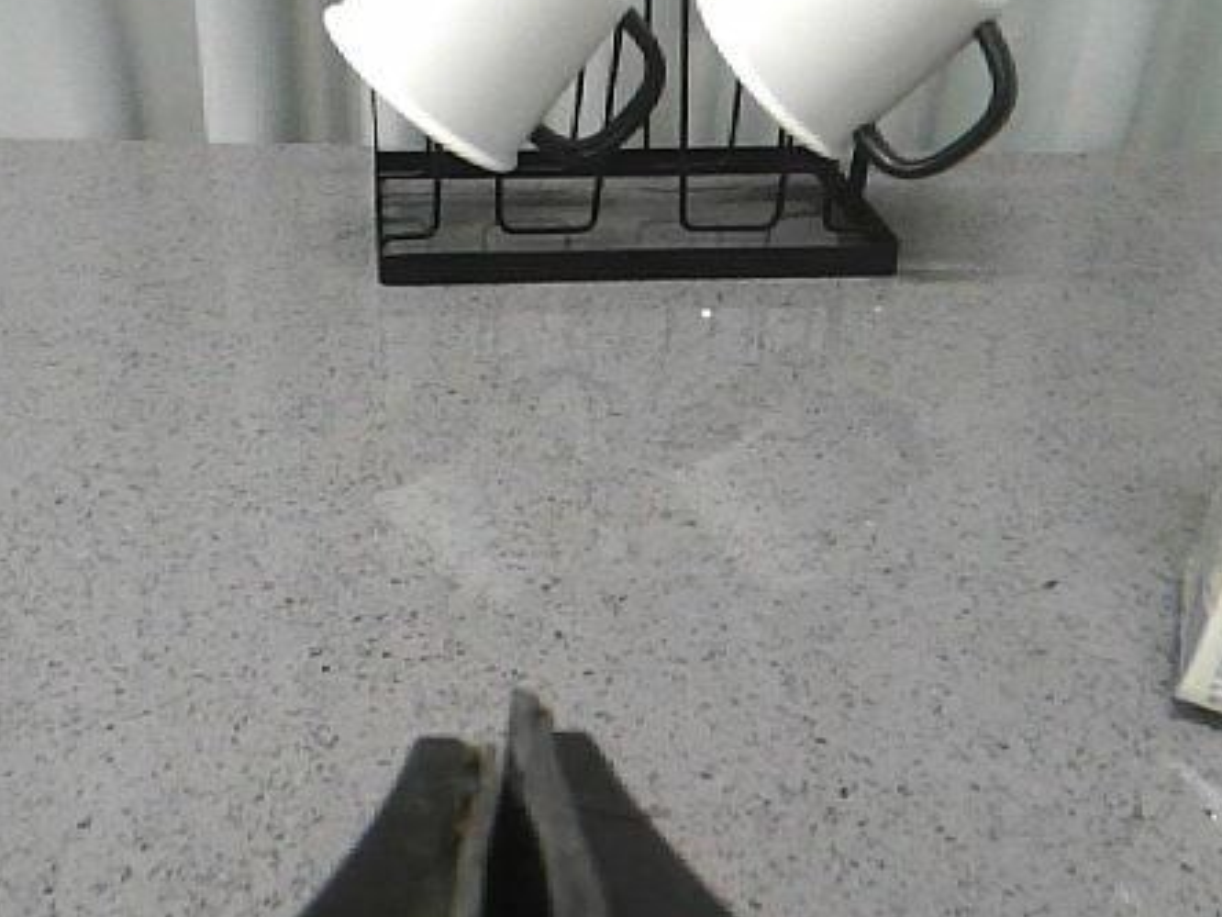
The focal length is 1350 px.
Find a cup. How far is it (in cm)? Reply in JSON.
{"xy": [835, 9], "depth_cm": 50.0}
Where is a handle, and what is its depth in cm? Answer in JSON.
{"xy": [1000, 61], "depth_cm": 52.4}
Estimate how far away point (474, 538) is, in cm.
42.2
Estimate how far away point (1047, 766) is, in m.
0.342
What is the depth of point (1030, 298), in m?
0.582
